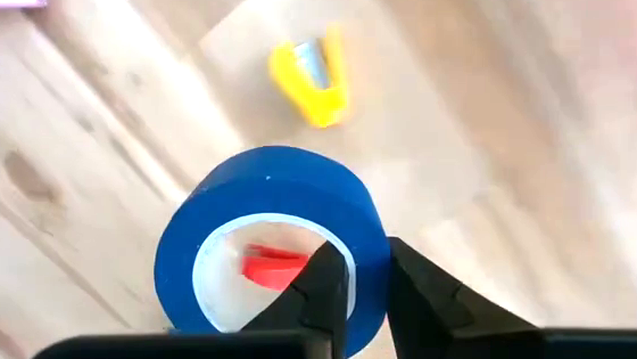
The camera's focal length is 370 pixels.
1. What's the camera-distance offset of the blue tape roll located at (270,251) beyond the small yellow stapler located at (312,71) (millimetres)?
by 39 millimeters
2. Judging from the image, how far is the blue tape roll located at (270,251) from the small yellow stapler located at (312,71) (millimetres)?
Around 99 millimeters.
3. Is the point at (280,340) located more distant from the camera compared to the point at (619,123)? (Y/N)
N
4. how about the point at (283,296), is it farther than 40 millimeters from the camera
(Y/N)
Y
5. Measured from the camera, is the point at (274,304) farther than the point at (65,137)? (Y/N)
N
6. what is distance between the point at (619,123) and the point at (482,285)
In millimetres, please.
Approximately 103 millimeters.
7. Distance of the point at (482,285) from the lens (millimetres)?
Approximately 197 millimeters.
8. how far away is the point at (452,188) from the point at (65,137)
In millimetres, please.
Just about 204 millimeters.
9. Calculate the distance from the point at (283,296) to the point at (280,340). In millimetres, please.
~35 millimeters
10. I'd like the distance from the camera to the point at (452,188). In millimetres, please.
183 millimeters or so.
